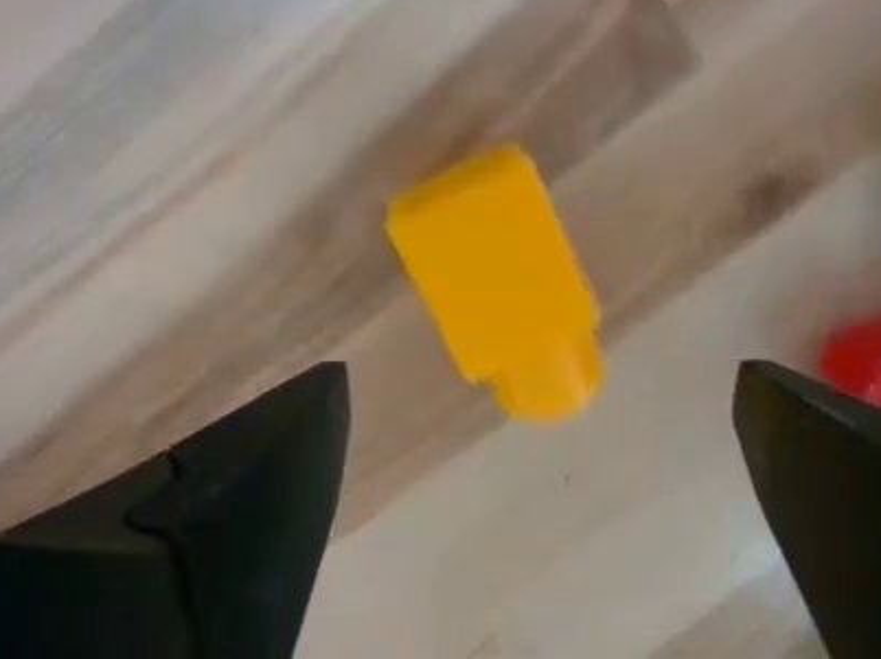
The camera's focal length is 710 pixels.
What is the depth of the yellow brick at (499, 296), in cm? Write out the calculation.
Physical span ≈ 3.2 cm
Edges: (436, 328), (578, 258)
Span in the image = √((578 - 436)² + (328 - 258)²) = 158 px
Depth = focal length × physical span / span in the image = 710 × 3.2 / 158 = 14.4 cm
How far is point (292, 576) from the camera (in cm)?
8.2
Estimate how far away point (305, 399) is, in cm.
8.9
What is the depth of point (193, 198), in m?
0.163
